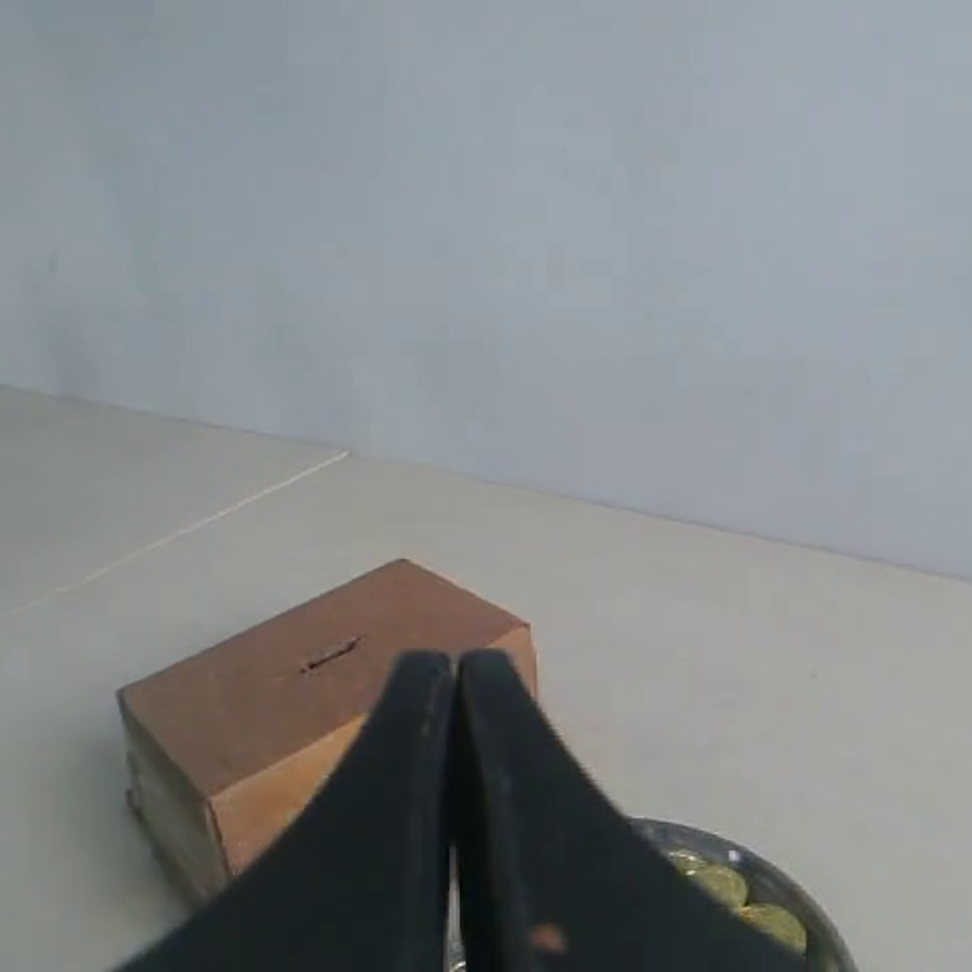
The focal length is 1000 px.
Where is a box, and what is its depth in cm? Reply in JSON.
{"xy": [235, 734], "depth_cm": 49.3}
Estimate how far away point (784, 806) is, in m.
0.529
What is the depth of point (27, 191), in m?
1.397
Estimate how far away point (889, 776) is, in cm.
53.7
